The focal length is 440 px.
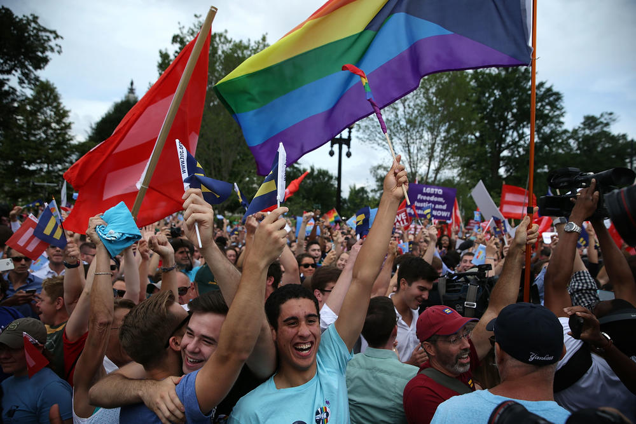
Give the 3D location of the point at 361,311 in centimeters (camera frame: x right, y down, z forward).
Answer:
(26, 60, 262)

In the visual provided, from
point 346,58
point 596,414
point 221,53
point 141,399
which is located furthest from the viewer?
point 221,53

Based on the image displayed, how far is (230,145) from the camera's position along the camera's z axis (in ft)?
103

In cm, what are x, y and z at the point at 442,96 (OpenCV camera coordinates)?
(863, -795, 3008)

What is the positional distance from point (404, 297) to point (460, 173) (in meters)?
32.4

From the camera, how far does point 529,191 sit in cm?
347

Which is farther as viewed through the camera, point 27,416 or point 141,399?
point 27,416

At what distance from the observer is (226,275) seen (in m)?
2.27

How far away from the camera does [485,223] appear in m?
10.8

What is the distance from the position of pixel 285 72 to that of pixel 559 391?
3.42 m

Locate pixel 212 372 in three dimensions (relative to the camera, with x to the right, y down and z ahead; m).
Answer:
(-0.47, 0.71, 1.94)

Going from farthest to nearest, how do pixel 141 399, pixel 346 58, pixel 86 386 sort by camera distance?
1. pixel 346 58
2. pixel 86 386
3. pixel 141 399

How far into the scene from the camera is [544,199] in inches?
141

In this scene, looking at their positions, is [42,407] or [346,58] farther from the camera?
[346,58]

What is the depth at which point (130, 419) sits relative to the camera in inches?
85.3

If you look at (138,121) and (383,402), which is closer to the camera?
(383,402)

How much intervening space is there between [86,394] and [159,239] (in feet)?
4.62

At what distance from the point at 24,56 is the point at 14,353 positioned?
3186cm

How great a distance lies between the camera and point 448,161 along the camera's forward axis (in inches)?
1266

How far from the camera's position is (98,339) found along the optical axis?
2594mm

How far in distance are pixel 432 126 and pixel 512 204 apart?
22800mm

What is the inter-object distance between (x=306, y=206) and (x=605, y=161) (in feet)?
123

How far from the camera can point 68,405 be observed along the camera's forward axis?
3.11m
